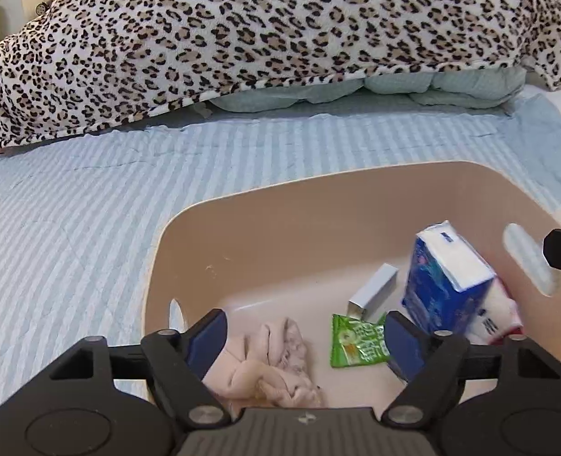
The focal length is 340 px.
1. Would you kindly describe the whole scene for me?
An open beige bin with handle holes sits on a light blue striped cover, with a leopard-print fabric behind it. Inside are a crumpled pinkish soft item, a shiny packet, a small pale box, a blue and white box and something white and red partly hidden behind it. Black gripper parts with blue pads reach in from the bottom of the view.
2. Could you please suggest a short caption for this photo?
Gripper over a bin of small items
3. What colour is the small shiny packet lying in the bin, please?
Green
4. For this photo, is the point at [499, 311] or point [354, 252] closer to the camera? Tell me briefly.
Going with the point at [499, 311].
